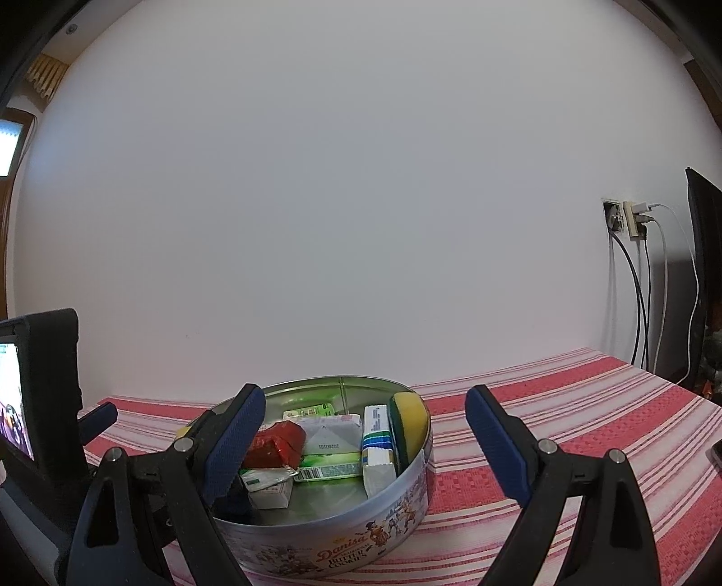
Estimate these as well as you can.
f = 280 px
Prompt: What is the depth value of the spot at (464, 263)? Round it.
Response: The camera is 38 cm from the spot at (464, 263).

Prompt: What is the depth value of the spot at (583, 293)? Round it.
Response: The camera is 37 cm from the spot at (583, 293).

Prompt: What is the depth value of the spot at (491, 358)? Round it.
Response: The camera is 41 cm from the spot at (491, 358).

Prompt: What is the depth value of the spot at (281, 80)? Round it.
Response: The camera is 31 cm from the spot at (281, 80).

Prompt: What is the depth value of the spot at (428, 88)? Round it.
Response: The camera is 31 cm from the spot at (428, 88).

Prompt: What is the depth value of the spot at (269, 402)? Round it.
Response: The camera is 30 cm from the spot at (269, 402).

